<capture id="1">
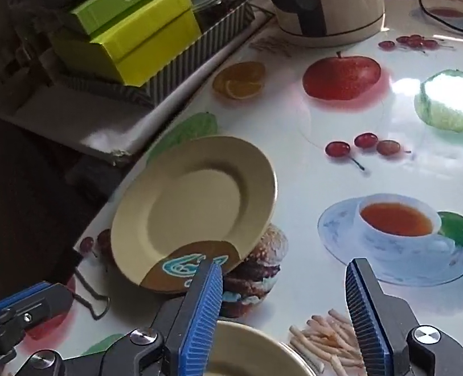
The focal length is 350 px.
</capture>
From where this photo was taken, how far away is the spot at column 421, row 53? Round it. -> The camera is separated from the spot at column 421, row 53 by 32 cm.
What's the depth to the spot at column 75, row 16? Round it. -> The spot at column 75, row 16 is at a depth of 39 cm.
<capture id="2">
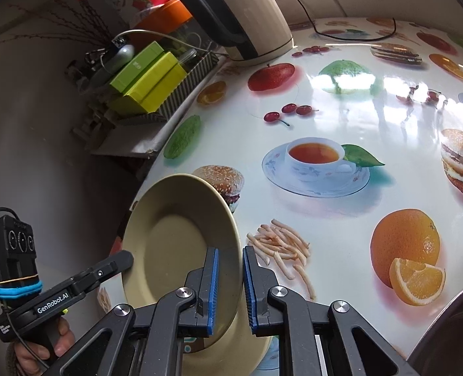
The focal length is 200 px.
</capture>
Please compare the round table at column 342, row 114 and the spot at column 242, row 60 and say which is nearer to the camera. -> Of the two, the round table at column 342, row 114 and the spot at column 242, row 60, the one nearest the camera is the round table at column 342, row 114.
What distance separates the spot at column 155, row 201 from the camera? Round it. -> The estimated depth of the spot at column 155, row 201 from the camera is 18 cm.
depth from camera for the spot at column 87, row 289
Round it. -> The spot at column 87, row 289 is at a depth of 13 cm.
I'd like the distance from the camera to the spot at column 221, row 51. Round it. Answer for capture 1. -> Along the camera's viewing axis, the spot at column 221, row 51 is 49 cm out.
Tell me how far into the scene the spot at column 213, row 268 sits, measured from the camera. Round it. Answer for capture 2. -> The distance between the lens and the spot at column 213, row 268 is 10 cm.
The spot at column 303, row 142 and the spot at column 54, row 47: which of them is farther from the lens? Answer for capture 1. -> Checking the spot at column 303, row 142 against the spot at column 54, row 47, the farther from the camera turns out to be the spot at column 54, row 47.
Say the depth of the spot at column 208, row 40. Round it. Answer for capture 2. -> From the look of it, the spot at column 208, row 40 is 48 cm from the camera.
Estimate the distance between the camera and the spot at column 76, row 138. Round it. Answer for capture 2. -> Looking through the camera, the spot at column 76, row 138 is about 75 cm away.
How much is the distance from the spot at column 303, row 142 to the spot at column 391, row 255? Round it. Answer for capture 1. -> The distance from the spot at column 303, row 142 to the spot at column 391, row 255 is 13 cm.
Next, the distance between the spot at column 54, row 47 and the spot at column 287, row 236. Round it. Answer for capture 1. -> Measured point to point, the spot at column 54, row 47 and the spot at column 287, row 236 are 58 cm apart.
